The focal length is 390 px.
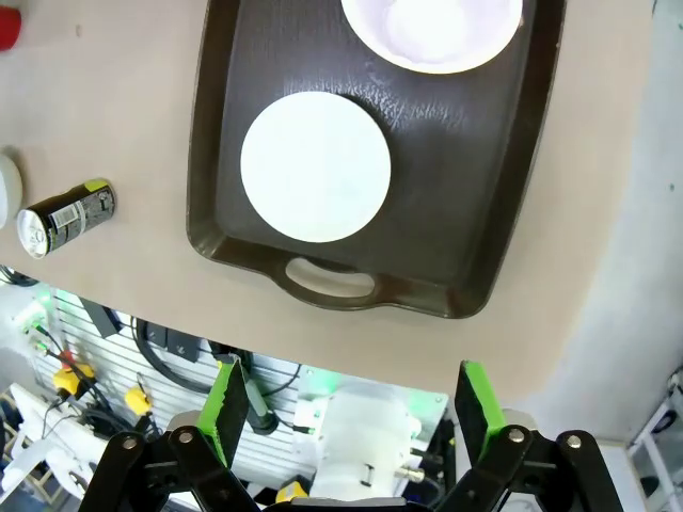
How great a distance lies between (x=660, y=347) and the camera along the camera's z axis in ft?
4.142

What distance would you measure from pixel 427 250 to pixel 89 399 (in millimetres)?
870

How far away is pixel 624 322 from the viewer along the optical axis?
1255 millimetres

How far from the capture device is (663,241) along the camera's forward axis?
1.101 m

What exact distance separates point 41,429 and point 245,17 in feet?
3.978

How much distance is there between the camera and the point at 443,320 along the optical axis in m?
0.372

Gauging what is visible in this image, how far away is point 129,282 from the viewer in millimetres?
428

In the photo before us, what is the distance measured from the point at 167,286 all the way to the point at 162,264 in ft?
0.095

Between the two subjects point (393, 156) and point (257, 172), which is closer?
point (257, 172)

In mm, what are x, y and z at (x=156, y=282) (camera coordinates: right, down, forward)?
(-224, 21, 419)

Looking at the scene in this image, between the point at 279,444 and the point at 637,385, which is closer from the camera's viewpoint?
the point at 279,444

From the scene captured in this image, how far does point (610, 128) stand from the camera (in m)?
0.269

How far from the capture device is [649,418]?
4.654ft

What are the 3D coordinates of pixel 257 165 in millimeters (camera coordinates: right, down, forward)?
(-67, -74, 279)

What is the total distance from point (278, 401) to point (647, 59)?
0.720 m

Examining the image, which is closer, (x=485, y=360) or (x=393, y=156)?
(x=393, y=156)

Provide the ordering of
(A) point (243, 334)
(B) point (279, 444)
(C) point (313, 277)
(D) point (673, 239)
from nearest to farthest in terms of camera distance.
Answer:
(C) point (313, 277) < (A) point (243, 334) < (B) point (279, 444) < (D) point (673, 239)

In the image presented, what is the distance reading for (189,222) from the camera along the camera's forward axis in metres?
0.343

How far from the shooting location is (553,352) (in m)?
0.366

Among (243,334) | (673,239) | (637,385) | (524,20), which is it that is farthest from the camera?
(637,385)

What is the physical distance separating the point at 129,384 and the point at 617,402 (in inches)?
74.65

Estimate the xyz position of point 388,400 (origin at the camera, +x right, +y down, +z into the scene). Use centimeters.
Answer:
(6.7, 21.8, 59.3)

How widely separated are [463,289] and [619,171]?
0.186 m
